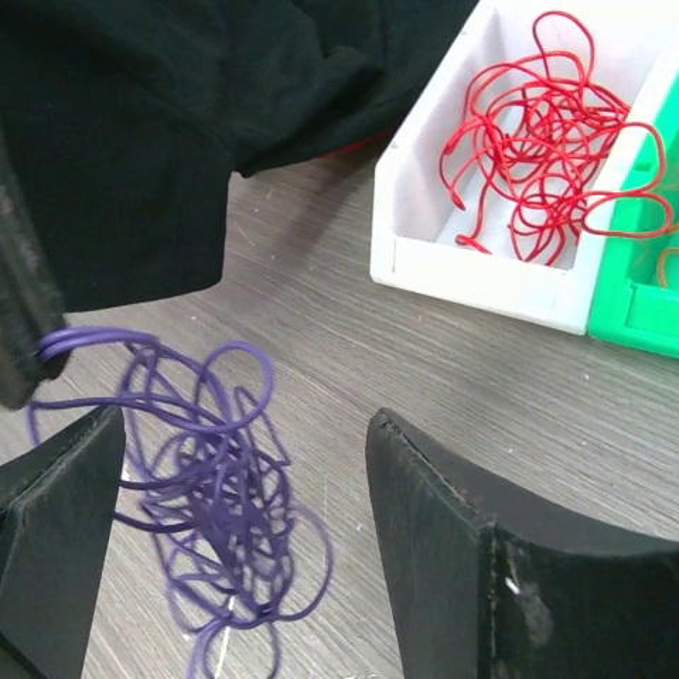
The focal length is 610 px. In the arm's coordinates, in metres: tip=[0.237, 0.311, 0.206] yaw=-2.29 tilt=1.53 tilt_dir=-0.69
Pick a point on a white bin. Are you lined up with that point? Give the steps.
White bin: pixel (645, 31)
Going straight down, the gripper lands at: (429, 604)
Gap right in the picture ≈ 0.177 m
Gap up in the picture ≈ 0.252 m
Picture right, in the arm's axes = (cos(yaw), sin(yaw)) = (cos(-2.29), sin(-2.29)) = (-0.659, -0.752)
Picture up, in the arm's axes = (-sin(yaw), cos(yaw)) = (0.752, -0.659)
Move = gap right × picture right + gap up × picture up = 0.177 × (-0.659, -0.752) + 0.252 × (0.752, -0.659) = (0.073, -0.299) m
New position = tip + move = (0.237, 0.311) + (0.073, -0.299) = (0.310, 0.012) m
Distance to move = √(0.073² + (-0.299)²) = 0.308 m
Lined up (within 0.02 m)? 0.308 ≥ 0.02, so no
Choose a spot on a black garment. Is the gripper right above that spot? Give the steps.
Black garment: pixel (161, 92)
Going straight down, the gripper lands at: (429, 604)
Gap right in the picture ≈ -0.061 m
Gap up in the picture ≈ 0.224 m
Picture right, in the arm's axes = (cos(yaw), sin(yaw)) = (cos(-2.29), sin(-2.29)) = (-0.659, -0.752)
Picture up, in the arm's axes = (-sin(yaw), cos(yaw)) = (0.752, -0.659)
Move = gap right × picture right + gap up × picture up = -0.061 × (-0.659, -0.752) + 0.224 × (0.752, -0.659) = (0.209, -0.102) m
New position = tip + move = (0.237, 0.311) + (0.209, -0.102) = (0.446, 0.209) m
Distance to move = √(0.209² + (-0.102)²) = 0.233 m
Lined up (within 0.02 m)? 0.233 ≥ 0.02, so no
